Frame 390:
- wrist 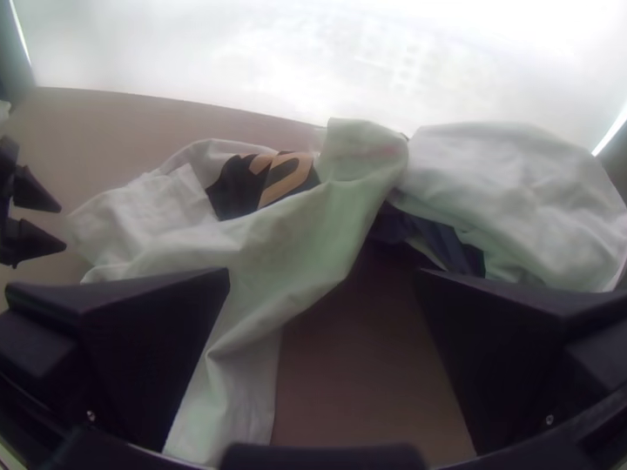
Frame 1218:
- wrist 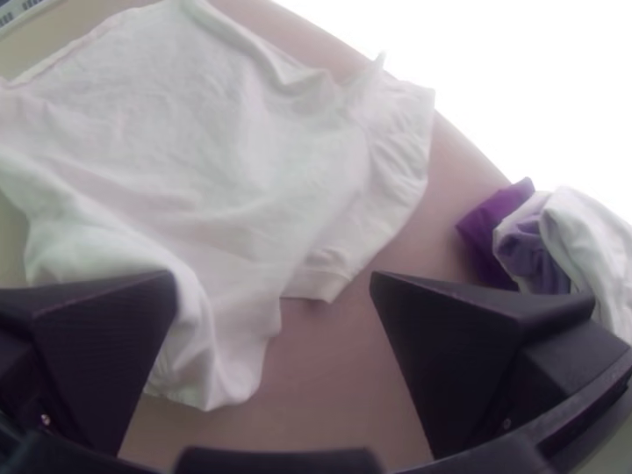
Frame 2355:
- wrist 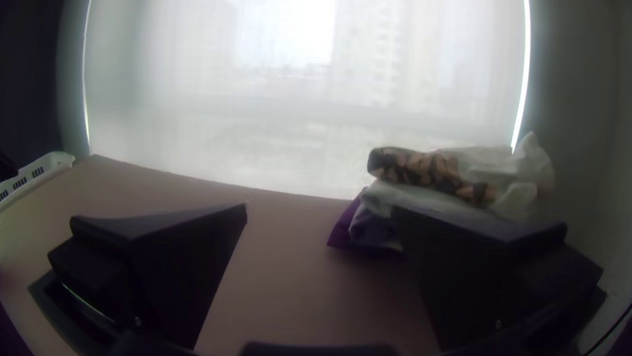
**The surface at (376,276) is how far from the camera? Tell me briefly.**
It's about 33.9 centimeters away.

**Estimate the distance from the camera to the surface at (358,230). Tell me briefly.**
Approximately 31.6 centimeters.

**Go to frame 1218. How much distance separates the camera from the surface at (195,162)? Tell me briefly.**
Close to 29.6 centimeters.

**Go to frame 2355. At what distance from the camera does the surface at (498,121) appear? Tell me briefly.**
It's about 57.7 centimeters away.

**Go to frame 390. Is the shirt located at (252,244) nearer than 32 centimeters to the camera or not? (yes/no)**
Yes.

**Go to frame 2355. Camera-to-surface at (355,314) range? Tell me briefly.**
Looks like 27.5 centimeters.

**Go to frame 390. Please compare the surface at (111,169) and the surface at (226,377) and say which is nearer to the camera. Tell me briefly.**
The surface at (226,377) is the nearer one.

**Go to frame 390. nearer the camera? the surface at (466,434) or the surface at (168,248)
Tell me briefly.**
I'd say the surface at (168,248).

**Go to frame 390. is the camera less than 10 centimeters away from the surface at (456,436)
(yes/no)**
No.

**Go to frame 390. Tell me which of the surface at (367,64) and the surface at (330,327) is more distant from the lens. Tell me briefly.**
That would be the surface at (367,64).

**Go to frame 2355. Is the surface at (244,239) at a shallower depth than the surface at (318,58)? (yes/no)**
Yes.

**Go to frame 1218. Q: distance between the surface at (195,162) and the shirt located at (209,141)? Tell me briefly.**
I get 3.4 centimeters.

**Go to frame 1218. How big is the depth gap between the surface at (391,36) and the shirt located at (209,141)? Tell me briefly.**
It's 19.4 centimeters farther away.

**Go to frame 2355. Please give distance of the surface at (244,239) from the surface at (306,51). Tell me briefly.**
Roughly 51.9 centimeters.

